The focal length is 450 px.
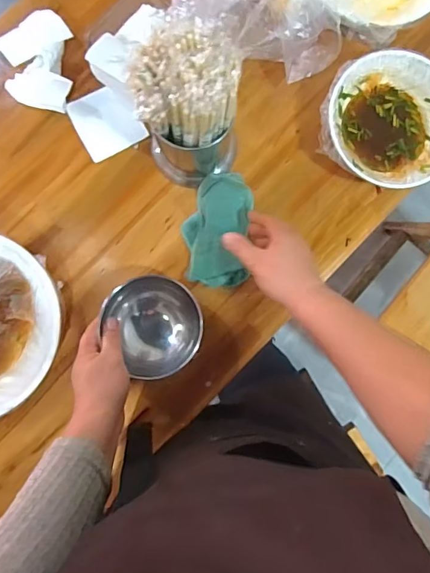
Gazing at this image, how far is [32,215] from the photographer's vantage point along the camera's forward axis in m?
0.65

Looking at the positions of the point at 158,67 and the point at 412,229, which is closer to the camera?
the point at 158,67

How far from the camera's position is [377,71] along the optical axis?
581 millimetres

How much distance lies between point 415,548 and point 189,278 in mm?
468

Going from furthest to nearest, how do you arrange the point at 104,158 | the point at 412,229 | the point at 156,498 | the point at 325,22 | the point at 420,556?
1. the point at 412,229
2. the point at 104,158
3. the point at 325,22
4. the point at 156,498
5. the point at 420,556

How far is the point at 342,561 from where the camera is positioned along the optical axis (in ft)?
0.74

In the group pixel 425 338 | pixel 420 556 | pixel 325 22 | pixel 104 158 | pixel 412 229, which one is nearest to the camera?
pixel 420 556

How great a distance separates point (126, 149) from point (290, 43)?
27.0cm

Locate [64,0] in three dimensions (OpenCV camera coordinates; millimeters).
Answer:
(-212, -406, 622)

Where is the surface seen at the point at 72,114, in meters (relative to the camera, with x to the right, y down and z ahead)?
(-0.200, -0.246, 0.637)

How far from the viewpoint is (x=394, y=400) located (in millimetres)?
405

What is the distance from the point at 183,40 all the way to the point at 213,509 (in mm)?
369

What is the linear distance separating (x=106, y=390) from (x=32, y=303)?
19.6 centimetres

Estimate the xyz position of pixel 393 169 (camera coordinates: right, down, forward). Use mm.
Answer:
(256, -169, 617)

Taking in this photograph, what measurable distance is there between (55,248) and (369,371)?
1.484 feet

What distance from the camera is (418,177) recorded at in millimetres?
586

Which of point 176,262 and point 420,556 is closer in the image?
point 420,556

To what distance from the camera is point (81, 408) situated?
514mm

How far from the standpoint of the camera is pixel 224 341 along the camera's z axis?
2.171ft

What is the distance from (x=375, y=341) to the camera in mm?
436

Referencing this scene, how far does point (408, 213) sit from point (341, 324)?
3.549 feet

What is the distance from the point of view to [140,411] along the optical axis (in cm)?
66.2

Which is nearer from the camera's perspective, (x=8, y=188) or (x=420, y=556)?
(x=420, y=556)
